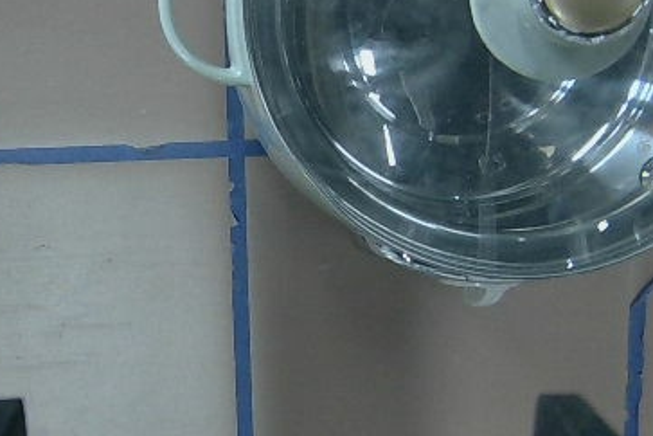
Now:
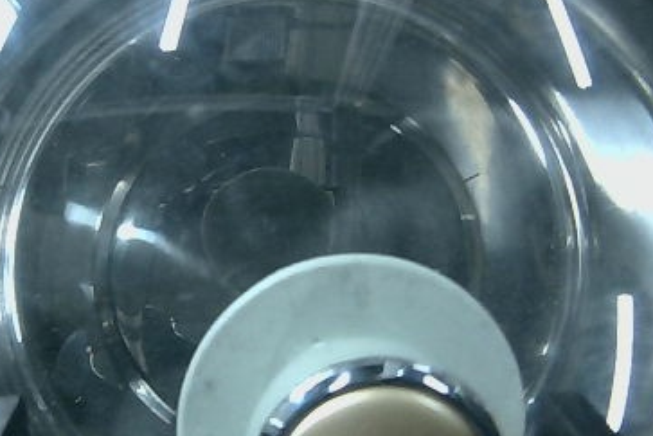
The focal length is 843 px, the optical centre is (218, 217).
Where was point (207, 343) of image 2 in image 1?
out of view
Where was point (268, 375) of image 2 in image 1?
out of view
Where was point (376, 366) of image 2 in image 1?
out of view
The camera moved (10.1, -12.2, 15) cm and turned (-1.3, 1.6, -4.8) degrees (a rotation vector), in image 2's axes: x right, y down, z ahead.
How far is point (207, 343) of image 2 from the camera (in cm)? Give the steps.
Match in image 1: out of view, so can't triangulate
Depth by eye ≈ 16.2 cm
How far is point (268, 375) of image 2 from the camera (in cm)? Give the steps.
Match in image 1: out of view, so can't triangulate
Depth by eye ≈ 15.3 cm
